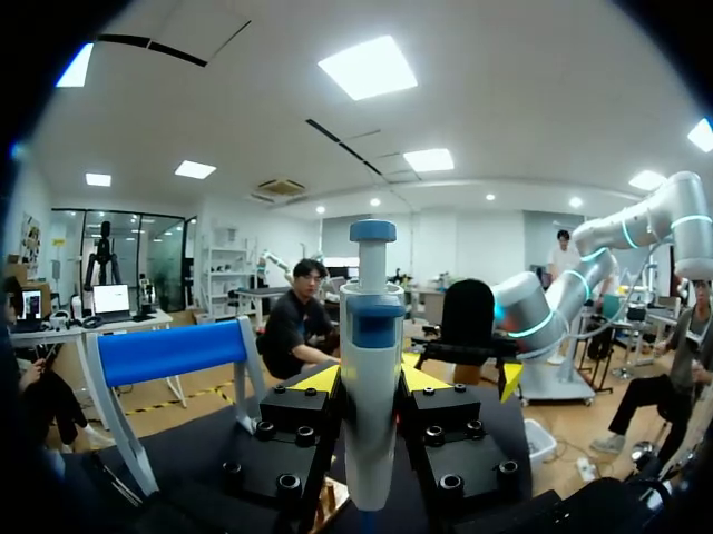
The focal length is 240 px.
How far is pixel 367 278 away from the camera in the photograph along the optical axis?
0.275 ft

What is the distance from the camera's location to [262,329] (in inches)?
110.67

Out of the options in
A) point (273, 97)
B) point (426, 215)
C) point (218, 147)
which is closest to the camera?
point (273, 97)

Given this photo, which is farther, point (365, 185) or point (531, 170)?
point (365, 185)

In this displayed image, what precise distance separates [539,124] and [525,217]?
10.928 ft

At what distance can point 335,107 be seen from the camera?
1.782m

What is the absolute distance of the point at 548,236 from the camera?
160.86 inches

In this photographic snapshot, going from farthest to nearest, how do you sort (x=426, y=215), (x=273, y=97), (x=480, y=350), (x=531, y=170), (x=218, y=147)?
(x=426, y=215) → (x=531, y=170) → (x=218, y=147) → (x=273, y=97) → (x=480, y=350)

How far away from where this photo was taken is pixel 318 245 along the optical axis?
663.7 cm

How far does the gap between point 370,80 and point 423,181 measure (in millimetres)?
2481

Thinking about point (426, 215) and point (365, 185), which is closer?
point (365, 185)

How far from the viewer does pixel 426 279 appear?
5.185 m

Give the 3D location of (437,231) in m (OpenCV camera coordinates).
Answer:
(1.553, -1.043, 5.064)

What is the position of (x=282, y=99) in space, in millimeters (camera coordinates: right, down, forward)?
(-766, -1612, 1570)

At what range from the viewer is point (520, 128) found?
5.613 ft

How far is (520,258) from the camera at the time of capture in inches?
173.11

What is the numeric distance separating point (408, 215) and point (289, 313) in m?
4.619

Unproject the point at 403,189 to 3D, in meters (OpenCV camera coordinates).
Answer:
(0.640, -1.578, 3.958)

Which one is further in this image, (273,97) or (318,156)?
(318,156)

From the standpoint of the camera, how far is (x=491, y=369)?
7.768 feet

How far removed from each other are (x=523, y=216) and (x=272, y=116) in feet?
16.689

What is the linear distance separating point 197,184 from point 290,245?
9.684 ft

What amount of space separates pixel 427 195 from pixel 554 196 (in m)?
2.502
